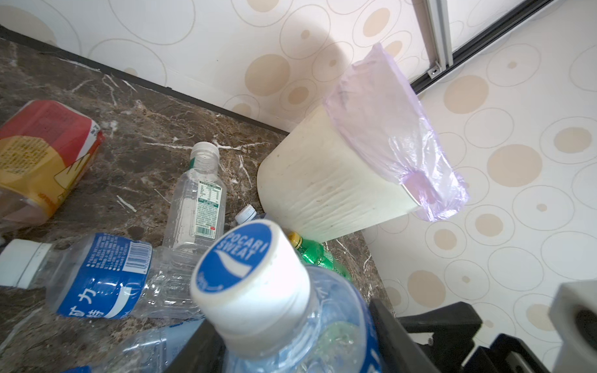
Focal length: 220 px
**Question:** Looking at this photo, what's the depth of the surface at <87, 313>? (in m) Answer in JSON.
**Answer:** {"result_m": 0.173}

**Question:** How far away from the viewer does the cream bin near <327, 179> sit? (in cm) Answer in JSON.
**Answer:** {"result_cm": 33.7}

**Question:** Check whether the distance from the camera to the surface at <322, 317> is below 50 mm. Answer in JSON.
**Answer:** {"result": false}

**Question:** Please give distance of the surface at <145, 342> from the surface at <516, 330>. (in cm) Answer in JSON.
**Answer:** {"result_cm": 81.4}

